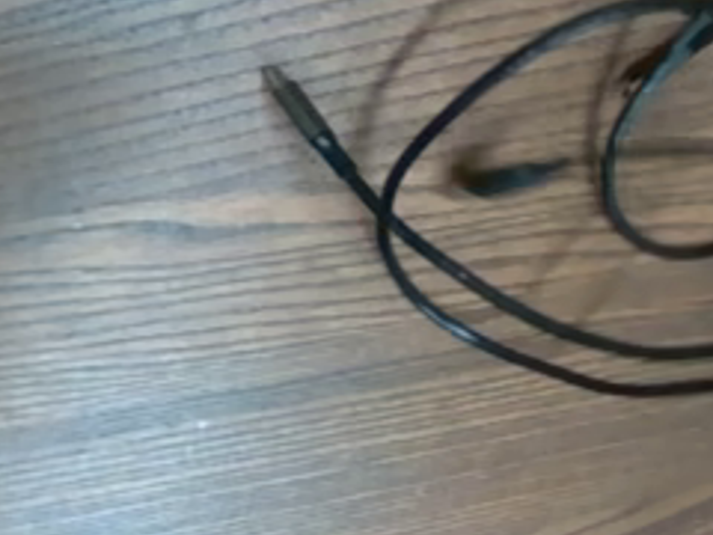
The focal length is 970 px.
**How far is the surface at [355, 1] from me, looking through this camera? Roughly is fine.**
The depth is 31 cm.

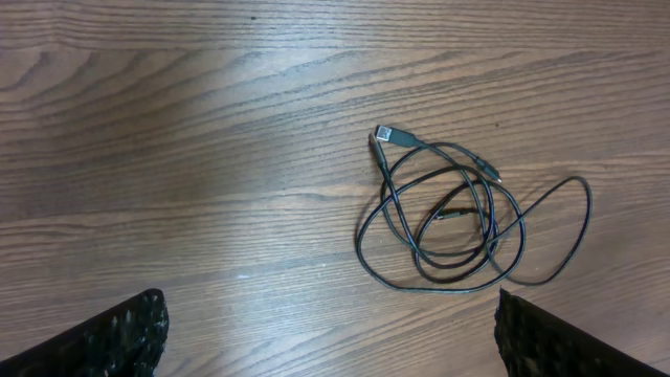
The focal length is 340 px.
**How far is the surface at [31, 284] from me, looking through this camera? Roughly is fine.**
The depth is 28 cm.

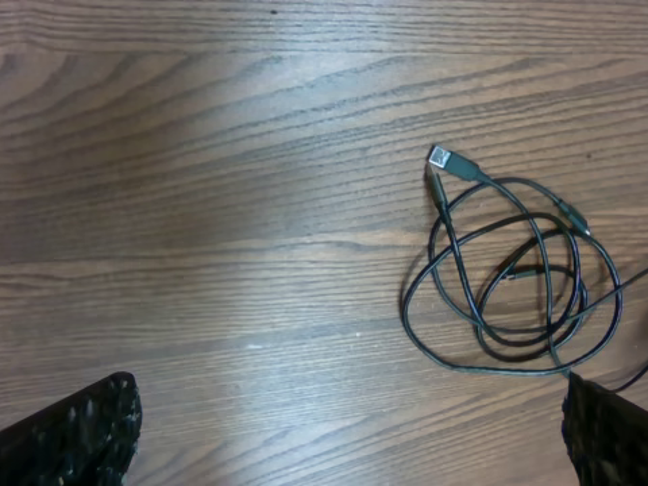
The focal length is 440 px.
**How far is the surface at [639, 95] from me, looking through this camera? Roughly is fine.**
The depth is 32 cm.

